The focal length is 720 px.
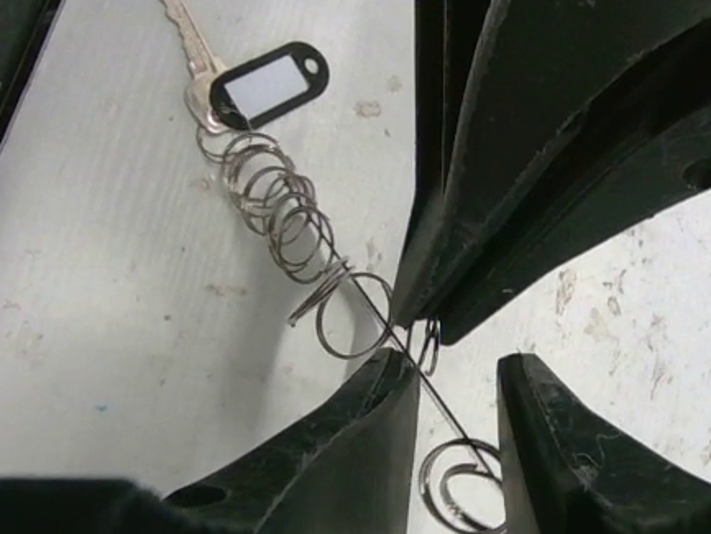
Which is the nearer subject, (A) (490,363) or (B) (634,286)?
(A) (490,363)

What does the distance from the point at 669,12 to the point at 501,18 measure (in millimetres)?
18

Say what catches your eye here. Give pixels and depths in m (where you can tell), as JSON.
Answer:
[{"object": "key", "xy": [183, 33], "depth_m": 0.255}, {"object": "keyring", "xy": [289, 230]}, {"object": "black-rimmed white tag", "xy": [266, 86], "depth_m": 0.267}]

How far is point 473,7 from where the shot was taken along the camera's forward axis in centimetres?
12.1

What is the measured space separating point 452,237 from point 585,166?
0.090 ft

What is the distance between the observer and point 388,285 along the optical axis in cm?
28.4

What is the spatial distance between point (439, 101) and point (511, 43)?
0.231 feet

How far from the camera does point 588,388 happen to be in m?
0.32

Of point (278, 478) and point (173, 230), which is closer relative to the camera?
point (278, 478)

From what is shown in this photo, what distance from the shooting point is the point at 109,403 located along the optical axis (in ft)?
0.79

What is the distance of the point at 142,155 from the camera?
0.25 metres

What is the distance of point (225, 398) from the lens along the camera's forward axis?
25.6 centimetres

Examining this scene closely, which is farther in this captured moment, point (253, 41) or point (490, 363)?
point (490, 363)

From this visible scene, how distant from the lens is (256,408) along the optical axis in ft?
0.86

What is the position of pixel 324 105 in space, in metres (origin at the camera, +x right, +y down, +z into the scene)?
(-0.011, -0.061, 0.275)

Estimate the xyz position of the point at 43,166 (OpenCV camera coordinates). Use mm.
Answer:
(-95, -31, 237)

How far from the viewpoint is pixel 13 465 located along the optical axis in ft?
0.76

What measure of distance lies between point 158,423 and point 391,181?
0.401 ft
